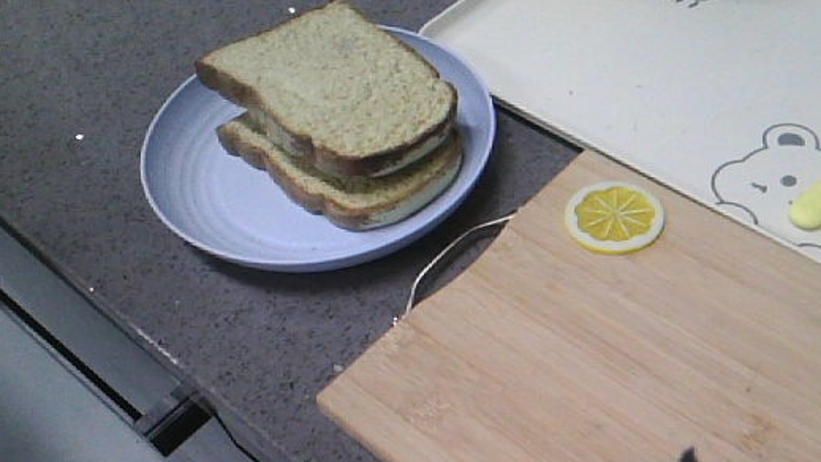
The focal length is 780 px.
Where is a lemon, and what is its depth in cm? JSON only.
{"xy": [616, 217], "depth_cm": 45.9}
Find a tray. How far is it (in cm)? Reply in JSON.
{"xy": [728, 94], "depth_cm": 54.4}
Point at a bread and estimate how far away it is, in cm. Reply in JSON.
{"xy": [334, 89], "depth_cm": 47.8}
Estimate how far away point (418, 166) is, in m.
0.485
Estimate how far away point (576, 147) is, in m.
0.523
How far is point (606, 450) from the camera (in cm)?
37.8
